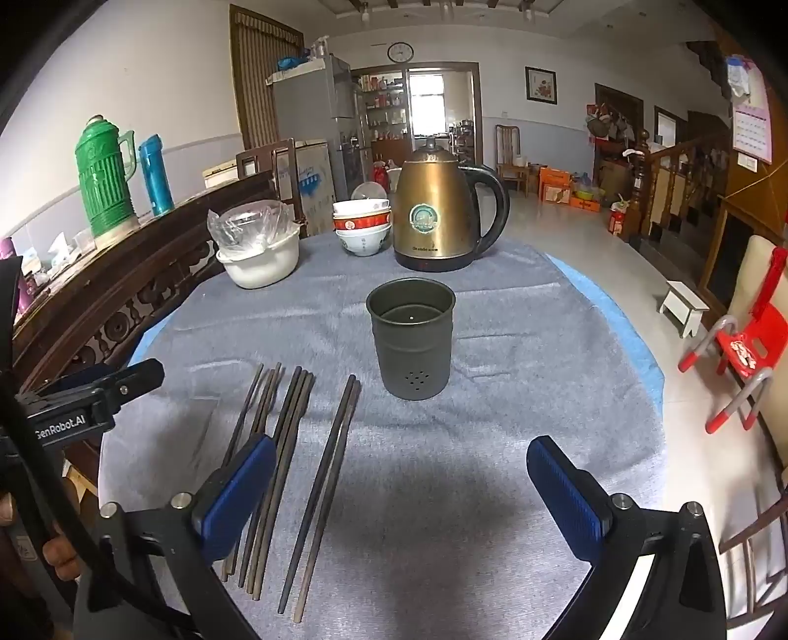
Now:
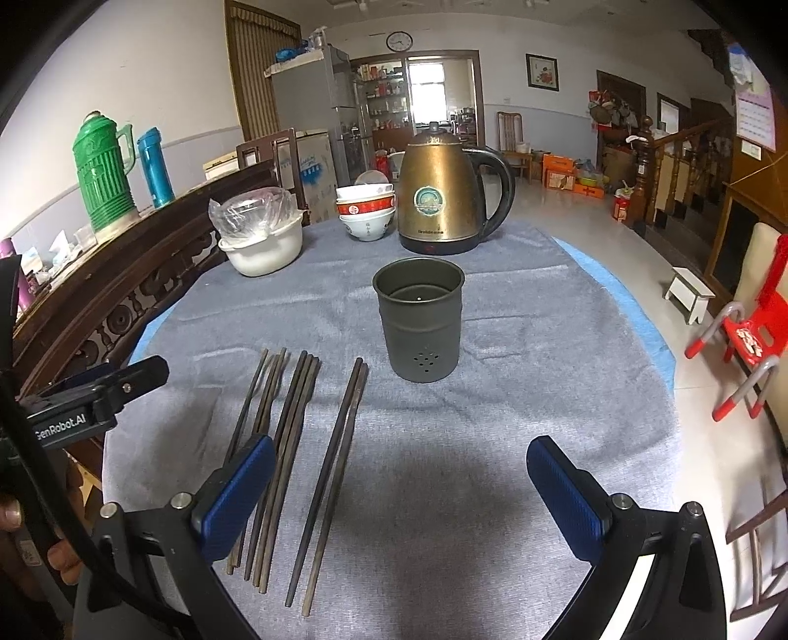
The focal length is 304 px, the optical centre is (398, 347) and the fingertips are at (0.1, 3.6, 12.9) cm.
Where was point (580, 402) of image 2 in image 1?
[567, 420]
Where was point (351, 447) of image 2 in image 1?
[343, 462]
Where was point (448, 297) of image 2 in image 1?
[439, 319]
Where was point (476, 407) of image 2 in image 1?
[465, 425]
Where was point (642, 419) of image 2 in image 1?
[629, 436]
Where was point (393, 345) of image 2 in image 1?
[385, 364]
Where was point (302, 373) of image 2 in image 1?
[296, 388]
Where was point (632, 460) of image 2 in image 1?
[617, 477]
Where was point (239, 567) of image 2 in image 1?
[233, 575]
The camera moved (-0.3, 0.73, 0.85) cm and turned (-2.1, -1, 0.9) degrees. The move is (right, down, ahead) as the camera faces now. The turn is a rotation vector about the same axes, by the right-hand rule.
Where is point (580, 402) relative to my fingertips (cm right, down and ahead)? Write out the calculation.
Match in image 1: (567, 420)
Lens distortion: too large to triangulate
Depth by eye ≈ 25.1 cm
Right of the camera ≈ 17.5 cm
Down from the camera ≈ 5.3 cm
Offset = (right, down, depth) − fingertips = (17.5, 5.3, 25.1) − (0.1, 3.6, 12.9) = (17.4, 1.7, 12.2) cm
Between the fingers? no
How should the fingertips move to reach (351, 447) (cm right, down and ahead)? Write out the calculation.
Match in image 1: (343, 462)
Lens distortion: small
Corrected for the turn = (343, 462) rotated by (2.1, 1, -0.9) degrees = (351, 450)
Disparity in y = 450 − 447 = 3 px, too small to triangulate
Depth by eye ≈ 24.8 cm
Right of the camera ≈ -4.1 cm
Down from the camera ≈ 8.6 cm
Offset = (right, down, depth) − fingertips = (-4.1, 8.6, 24.8) − (0.1, 3.6, 12.9) = (-4.2, 5.0, 11.9) cm
Between the fingers? no
